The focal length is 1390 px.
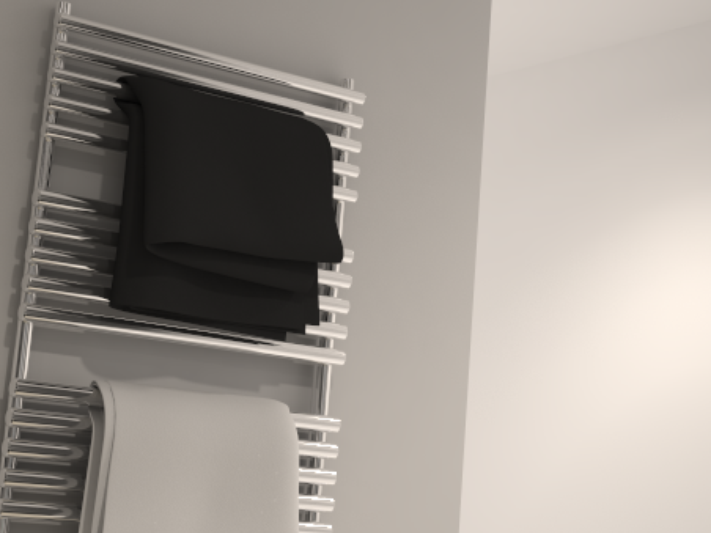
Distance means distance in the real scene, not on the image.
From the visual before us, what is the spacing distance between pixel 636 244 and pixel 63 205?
2.22 m

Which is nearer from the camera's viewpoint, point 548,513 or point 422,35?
point 422,35

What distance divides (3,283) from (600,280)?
2295 mm

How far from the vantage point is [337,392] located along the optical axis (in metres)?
1.93

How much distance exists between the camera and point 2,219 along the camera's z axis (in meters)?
1.65

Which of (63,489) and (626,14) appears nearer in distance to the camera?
(63,489)

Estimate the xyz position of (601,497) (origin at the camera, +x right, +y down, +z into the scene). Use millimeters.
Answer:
(602, 569, 3584)

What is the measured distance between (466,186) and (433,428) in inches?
14.2

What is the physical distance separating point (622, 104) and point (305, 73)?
194 cm

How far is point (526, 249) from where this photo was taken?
392 centimetres

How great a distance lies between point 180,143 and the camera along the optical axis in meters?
1.66

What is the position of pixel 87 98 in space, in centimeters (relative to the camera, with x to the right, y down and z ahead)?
(-34, -21, 173)

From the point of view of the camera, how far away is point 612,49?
3.77 m

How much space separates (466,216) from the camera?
2.10 m

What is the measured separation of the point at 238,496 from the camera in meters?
1.71

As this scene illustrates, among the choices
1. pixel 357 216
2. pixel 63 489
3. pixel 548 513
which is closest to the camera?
pixel 63 489

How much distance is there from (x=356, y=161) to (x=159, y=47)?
36 centimetres

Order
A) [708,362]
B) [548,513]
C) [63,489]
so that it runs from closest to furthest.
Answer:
[63,489]
[708,362]
[548,513]

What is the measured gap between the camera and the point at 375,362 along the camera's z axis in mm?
1976

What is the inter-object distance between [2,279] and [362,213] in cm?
56

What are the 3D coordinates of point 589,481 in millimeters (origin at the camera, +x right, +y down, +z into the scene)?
(578, 537, 3622)

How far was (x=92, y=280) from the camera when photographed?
67.6 inches

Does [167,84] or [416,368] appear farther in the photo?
[416,368]
